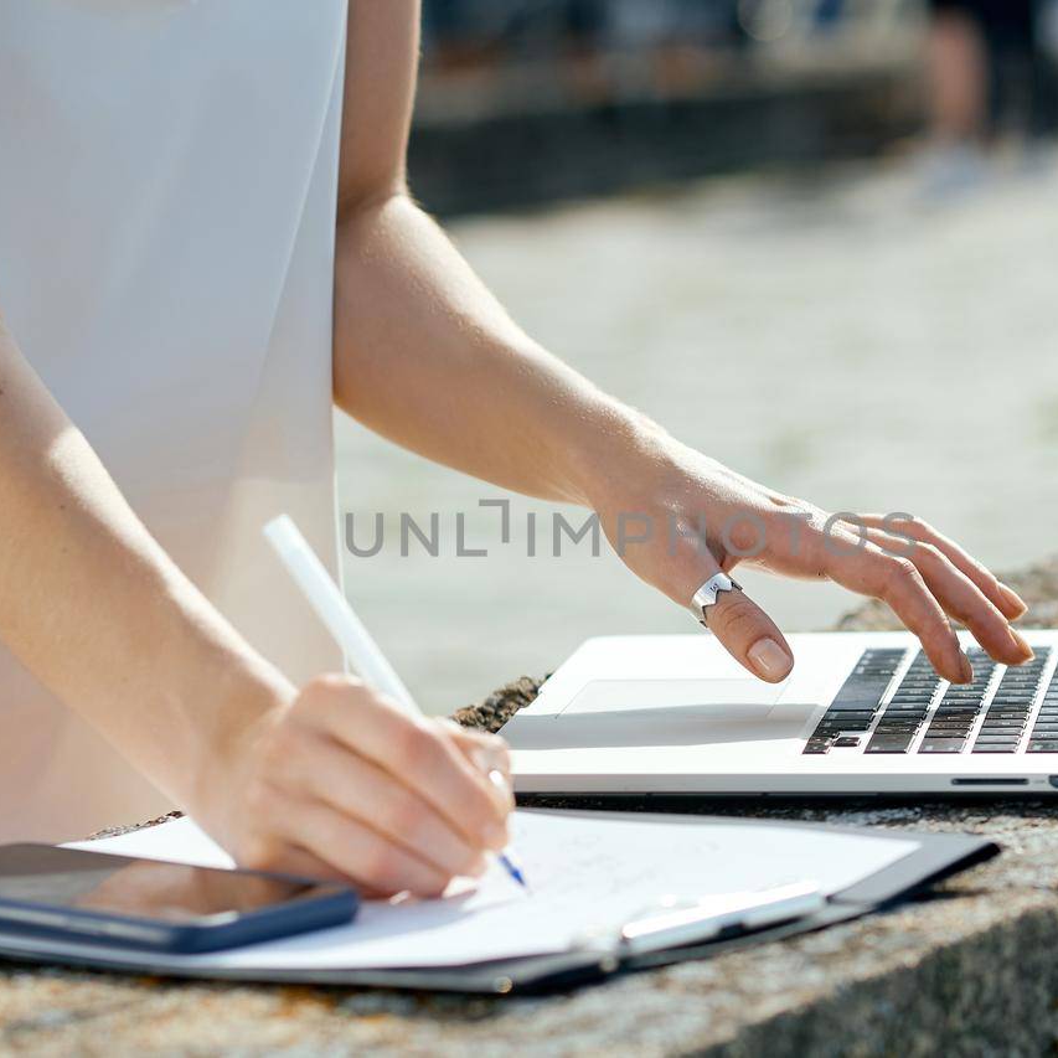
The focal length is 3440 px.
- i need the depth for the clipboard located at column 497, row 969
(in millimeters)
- approximately 898 millimeters
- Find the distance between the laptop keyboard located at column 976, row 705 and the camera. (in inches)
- approximately 45.5 inches
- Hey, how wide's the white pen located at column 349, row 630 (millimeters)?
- approximately 8 millimeters
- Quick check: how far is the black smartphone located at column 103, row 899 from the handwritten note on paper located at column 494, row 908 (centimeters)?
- approximately 11.0 centimeters
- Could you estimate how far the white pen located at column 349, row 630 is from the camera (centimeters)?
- approximately 98.6 centimeters
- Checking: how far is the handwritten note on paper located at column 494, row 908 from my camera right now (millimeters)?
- approximately 939 millimeters
